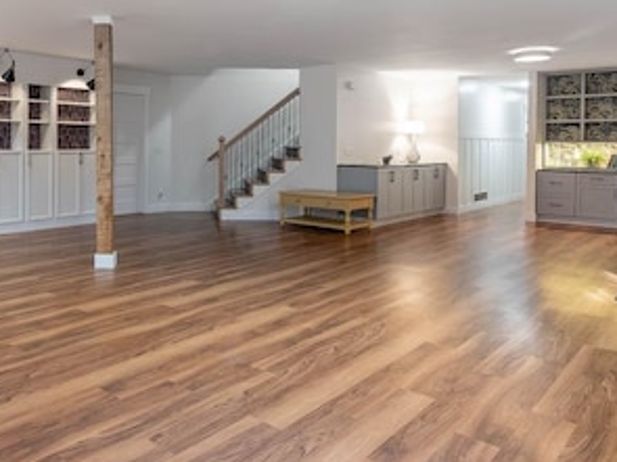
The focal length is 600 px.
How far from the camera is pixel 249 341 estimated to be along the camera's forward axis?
365 centimetres

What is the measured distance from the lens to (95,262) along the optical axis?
219 inches

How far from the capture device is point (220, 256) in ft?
20.8

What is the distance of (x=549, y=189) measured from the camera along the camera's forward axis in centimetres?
995

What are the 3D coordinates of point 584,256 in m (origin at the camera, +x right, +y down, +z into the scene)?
(2.84, 0.20, 7.27)

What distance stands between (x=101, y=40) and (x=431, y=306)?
369 centimetres

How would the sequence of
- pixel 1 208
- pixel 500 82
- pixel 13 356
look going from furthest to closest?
pixel 500 82 → pixel 1 208 → pixel 13 356

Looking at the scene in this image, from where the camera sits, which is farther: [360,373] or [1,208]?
[1,208]

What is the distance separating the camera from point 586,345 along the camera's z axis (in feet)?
13.1

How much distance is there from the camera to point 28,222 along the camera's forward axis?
25.0ft

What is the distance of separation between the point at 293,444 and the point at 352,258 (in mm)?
4164

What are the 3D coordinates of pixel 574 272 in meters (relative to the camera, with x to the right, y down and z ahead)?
(2.35, 0.32, 6.27)

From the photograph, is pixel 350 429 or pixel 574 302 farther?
pixel 574 302

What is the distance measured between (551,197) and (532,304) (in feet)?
18.0

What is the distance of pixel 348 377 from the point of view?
3.23 metres

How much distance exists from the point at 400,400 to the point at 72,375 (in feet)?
5.17

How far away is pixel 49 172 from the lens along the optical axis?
7.83 m

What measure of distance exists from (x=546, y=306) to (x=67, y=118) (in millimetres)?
6418

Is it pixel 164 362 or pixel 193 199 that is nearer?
pixel 164 362

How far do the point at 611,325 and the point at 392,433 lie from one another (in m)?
2.43

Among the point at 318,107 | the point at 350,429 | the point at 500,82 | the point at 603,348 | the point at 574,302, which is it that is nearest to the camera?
the point at 350,429

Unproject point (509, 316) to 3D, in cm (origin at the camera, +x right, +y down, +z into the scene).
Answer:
(129, 54, 455)

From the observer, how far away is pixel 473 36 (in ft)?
22.4
